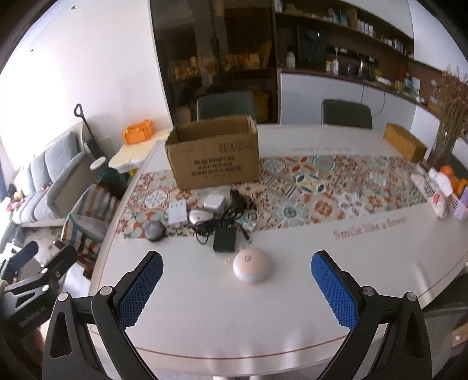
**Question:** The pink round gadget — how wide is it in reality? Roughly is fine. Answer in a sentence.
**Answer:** The pink round gadget has a width of 7 cm.

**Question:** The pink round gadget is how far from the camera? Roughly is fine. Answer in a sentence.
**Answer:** The pink round gadget appears at a camera distance of 30 cm.

